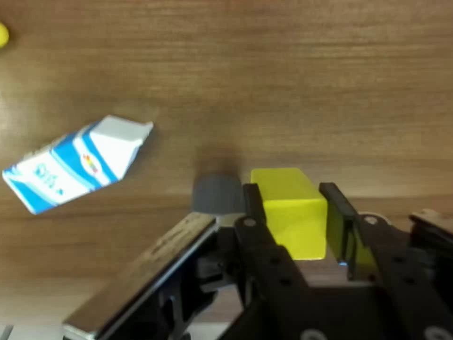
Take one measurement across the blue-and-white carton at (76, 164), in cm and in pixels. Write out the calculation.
Real size ~ 10.6 cm
Opposite edges: (15, 193), (152, 130)
Apparent size = sqrt((152 - 15)**2 + (193 - 130)**2) = 151 px
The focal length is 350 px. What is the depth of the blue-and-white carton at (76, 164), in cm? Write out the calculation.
Distance from the camera = focal length * real size / apparent size = 350 * 10.6 / 151 = 24.6 cm
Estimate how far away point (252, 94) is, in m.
0.255
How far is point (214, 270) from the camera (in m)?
0.118
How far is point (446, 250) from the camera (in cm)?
11.2
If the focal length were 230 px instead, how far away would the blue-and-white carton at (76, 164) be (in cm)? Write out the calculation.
Distance from the camera = focal length * real size / apparent size = 230 * 10.6 / 151 = 16.1 cm
